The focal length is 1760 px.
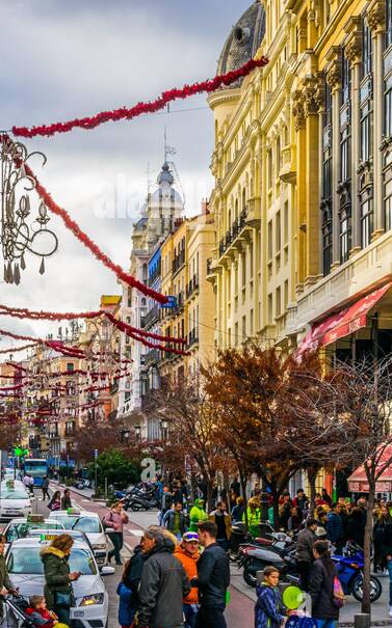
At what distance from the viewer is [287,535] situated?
36062 mm

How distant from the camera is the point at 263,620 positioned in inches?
768

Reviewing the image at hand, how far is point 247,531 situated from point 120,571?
3599 mm

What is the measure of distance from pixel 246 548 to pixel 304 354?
2344 centimetres

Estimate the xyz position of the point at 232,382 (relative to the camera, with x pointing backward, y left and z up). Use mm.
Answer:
(-51309, -1057, -1994)

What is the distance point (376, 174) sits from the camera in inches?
2000

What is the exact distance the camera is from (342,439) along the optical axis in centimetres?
3791

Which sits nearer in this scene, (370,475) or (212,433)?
(370,475)

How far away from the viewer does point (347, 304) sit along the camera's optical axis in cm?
5276

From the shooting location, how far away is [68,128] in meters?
23.0

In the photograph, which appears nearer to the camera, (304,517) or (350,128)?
(304,517)

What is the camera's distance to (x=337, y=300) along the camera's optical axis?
5434cm

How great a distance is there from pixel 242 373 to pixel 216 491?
15082 mm

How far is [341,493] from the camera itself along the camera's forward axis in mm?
56639

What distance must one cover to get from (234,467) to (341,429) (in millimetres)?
21389

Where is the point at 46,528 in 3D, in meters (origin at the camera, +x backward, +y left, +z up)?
(-36.30, 3.09, -4.43)

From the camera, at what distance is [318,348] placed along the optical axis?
53063 mm

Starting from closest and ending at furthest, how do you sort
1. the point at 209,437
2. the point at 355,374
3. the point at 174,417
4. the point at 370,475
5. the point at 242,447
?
the point at 370,475 → the point at 355,374 → the point at 242,447 → the point at 209,437 → the point at 174,417

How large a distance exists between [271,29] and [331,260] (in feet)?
66.0

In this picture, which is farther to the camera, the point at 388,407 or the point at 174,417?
the point at 174,417

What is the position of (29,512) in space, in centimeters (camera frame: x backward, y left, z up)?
(-7137, 675, -804)

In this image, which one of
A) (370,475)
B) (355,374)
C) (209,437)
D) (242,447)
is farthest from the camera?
(209,437)

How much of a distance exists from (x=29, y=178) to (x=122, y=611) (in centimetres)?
536
